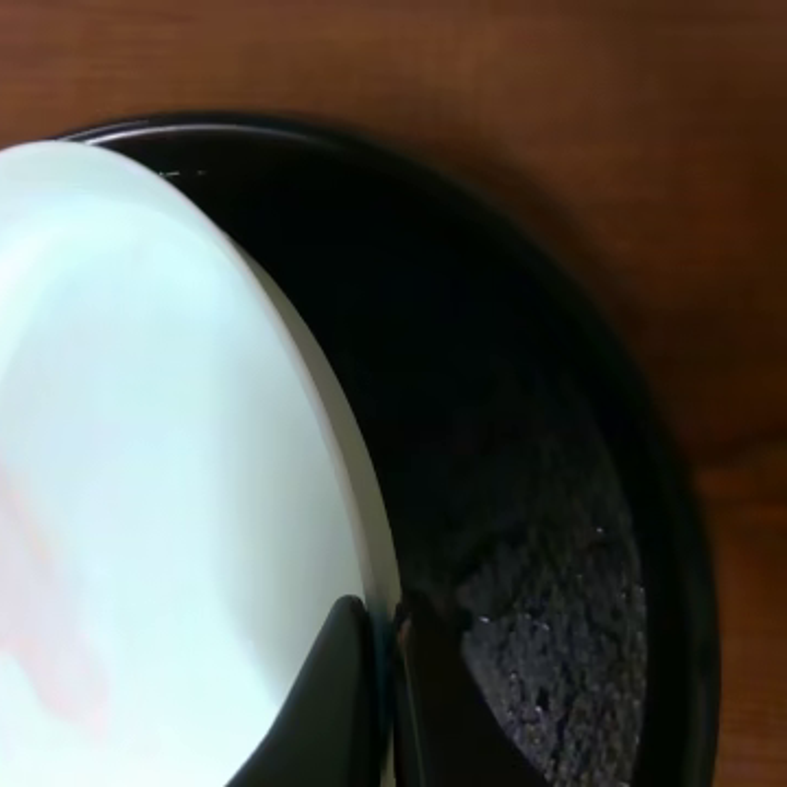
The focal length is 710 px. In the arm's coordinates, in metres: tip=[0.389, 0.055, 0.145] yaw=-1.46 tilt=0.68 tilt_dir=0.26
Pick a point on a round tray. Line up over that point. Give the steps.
Round tray: at (532, 473)
Spot straight below the gripper: (418, 599)
Error right in the picture ≈ 0.039 m
Error up in the picture ≈ 0.043 m
Picture right, in the arm's axes = (cos(yaw), sin(yaw)) = (cos(-1.46), sin(-1.46)) = (0.111, -0.994)
Picture up, in the arm's axes = (-sin(yaw), cos(yaw)) = (0.994, 0.111)
Move = error right × picture right + error up × picture up = 0.039 × (0.111, -0.994) + 0.043 × (0.994, 0.111) = (0.047, -0.034) m
Target = tip + move = (0.389, 0.055) + (0.047, -0.034) = (0.436, 0.021) m
Distance to move = √(0.047² + (-0.034)²) = 0.058 m
Lined up already (within 0.02 m)? 0.058 ≥ 0.02, so no
